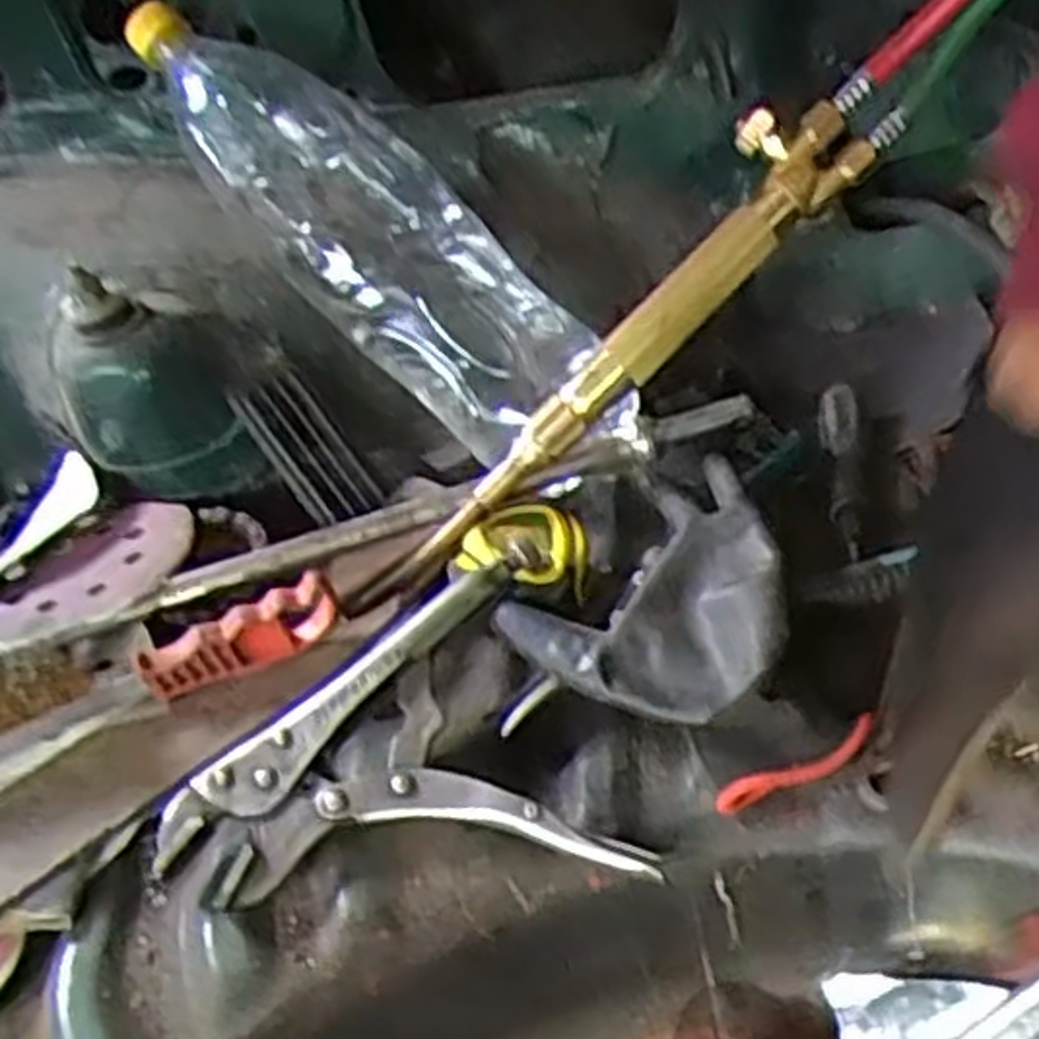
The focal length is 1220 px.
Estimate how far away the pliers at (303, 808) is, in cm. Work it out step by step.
Edge pixels: (149, 868), (661, 868)
Physical size parallel to the image plane ≈ 22.5 cm
Size in the image = 661 - 149 = 512 px
Depth = focal length × physical size / size in the image = 1220 × 22.5 / 512 = 53.6 cm
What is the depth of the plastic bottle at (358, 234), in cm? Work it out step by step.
Edge pixels: (140, 3), (540, 403)
Physical size parallel to the image plane ≈ 32.0 cm
Size in the image = √((540 - 140)² + (403 - 3)²) = 566 px
Depth = focal length × physical size / size in the image = 1220 × 32.0 / 566 = 69.0 cm
